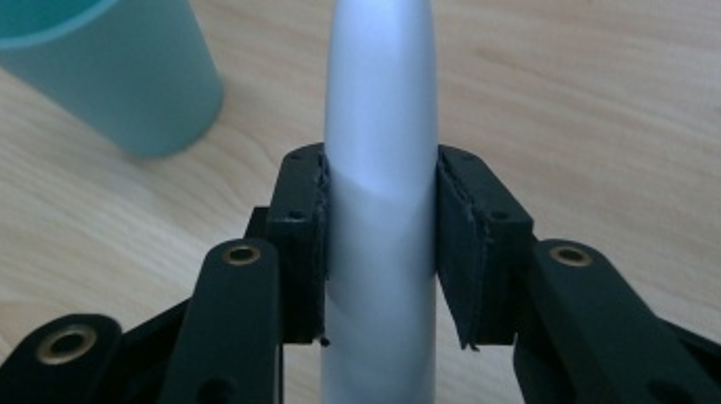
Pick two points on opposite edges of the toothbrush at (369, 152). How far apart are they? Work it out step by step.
True span ≈ 2.3 cm
Opposite edges: (325, 152), (436, 153)
Span in the image = √((436 - 325)² + (153 - 152)²) = 111 px
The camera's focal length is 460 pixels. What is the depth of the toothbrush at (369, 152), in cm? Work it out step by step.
Distance = focal length · true span / span in the image = 460 · 2.3 / 111 = 9.5 cm
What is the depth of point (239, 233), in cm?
22.1
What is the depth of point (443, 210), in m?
0.092
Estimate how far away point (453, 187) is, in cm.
8.8
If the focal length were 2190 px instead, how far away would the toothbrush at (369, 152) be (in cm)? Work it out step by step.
Distance = focal length · true span / span in the image = 2190 · 2.3 / 111 = 45.4 cm
